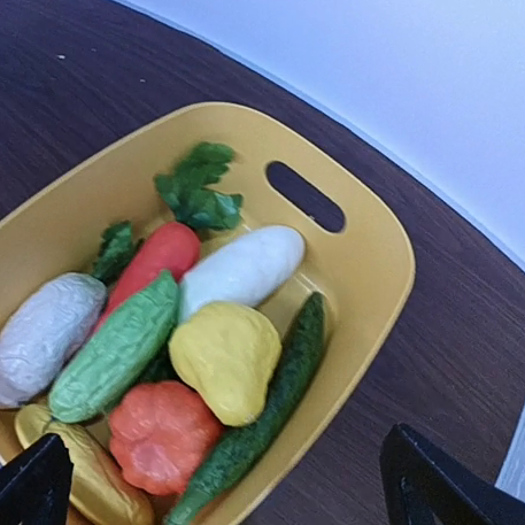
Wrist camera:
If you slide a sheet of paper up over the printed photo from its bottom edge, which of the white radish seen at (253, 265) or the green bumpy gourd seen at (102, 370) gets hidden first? the green bumpy gourd
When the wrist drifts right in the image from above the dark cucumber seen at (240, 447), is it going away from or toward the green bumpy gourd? away from
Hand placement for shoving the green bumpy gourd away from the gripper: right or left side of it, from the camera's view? right
